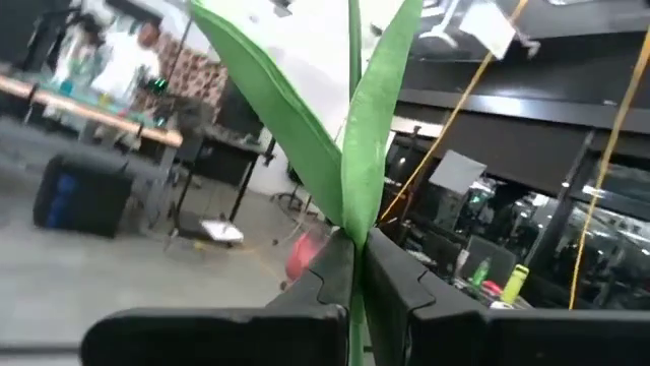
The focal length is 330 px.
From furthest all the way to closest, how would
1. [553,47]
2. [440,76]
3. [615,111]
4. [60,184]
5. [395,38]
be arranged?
1. [440,76]
2. [553,47]
3. [615,111]
4. [60,184]
5. [395,38]

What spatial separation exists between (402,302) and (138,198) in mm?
3236

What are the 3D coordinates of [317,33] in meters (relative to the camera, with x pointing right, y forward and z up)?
(-0.155, 4.739, 2.212)

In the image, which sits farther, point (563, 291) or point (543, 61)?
point (543, 61)

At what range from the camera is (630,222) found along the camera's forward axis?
2748 millimetres

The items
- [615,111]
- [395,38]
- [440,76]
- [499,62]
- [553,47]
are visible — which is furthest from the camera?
[440,76]

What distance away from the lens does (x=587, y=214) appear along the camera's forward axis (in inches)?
115.78

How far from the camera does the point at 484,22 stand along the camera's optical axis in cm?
311.5

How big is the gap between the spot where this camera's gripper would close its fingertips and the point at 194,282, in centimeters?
259.0

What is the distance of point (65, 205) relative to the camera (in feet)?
7.529

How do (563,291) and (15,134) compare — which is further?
(563,291)

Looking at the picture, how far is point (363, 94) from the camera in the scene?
96 mm

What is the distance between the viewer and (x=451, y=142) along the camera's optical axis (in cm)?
390.0

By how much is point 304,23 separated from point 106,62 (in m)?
2.653

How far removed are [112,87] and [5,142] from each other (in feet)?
3.173

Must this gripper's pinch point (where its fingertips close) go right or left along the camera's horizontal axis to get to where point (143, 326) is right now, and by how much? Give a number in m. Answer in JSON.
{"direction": "left", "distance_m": 0.030}

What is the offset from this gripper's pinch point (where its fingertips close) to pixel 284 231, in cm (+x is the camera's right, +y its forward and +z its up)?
(-58.7, 428.9, -58.2)

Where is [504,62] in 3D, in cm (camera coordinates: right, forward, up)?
(191.5, 354.8, 134.3)

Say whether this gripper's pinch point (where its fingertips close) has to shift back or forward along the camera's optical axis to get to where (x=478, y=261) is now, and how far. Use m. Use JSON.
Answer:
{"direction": "forward", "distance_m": 2.306}

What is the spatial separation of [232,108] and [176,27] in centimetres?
112.4

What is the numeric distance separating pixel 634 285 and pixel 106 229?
424.4 cm

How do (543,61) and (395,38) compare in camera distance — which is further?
(543,61)

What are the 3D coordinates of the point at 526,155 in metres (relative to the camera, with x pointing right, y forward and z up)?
(1.956, 3.219, 0.307)

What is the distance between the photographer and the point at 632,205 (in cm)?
274.6

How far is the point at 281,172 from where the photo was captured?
5.618 metres

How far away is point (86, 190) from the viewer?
232.8 centimetres

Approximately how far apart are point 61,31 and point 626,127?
4633 millimetres
